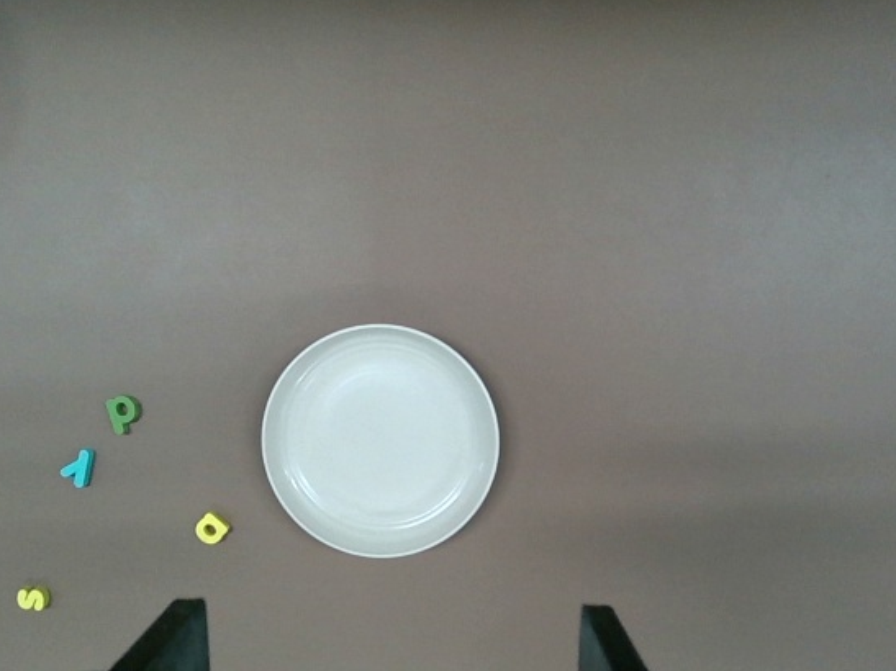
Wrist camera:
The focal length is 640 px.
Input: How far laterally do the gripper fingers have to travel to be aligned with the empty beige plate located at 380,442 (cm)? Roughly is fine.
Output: 4 centimetres to the left to line up with the empty beige plate located at 380,442.
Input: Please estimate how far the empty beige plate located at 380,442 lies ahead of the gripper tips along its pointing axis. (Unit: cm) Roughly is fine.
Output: Looks like 38 centimetres.
